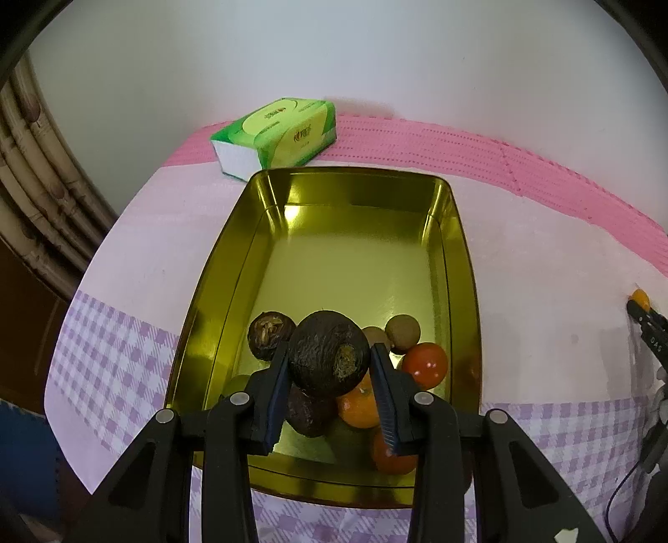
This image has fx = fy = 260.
Prompt: How far does the spot at <316, 482> lie from the point of view of this shot? A rough figure will do. Reply in plain English.
Response: Close to 0.13 m.

Prompt: How far does the spot at <439, 224> lie from the point of view of this shot? A rough figure will do. Reply in plain English.
Response: Close to 0.22 m.

Prompt: How far does the spot at <395, 353> lie from the point of view of this shot? A rough figure will do. Reply in plain English.
Response: Close to 0.16 m.

Prompt: How far does the spot at <465, 264> lie from the point of view of this shot? A rough figure will do. Reply in plain English.
Response: Close to 0.15 m.

Prompt: How far does the spot at <469, 193> lie from the point of view of this shot? A rough figure will do. Reply in plain English.
Response: Close to 0.25 m.

Prompt: How far does the spot at <463, 317> lie from the point of view of this shot? A rough figure will do. Reply in plain English.
Response: Close to 0.15 m.

Prompt: The spot at <166, 404> is how far from the camera? A rough figure will do. Reply in plain English.
Response: The depth is 0.12 m.

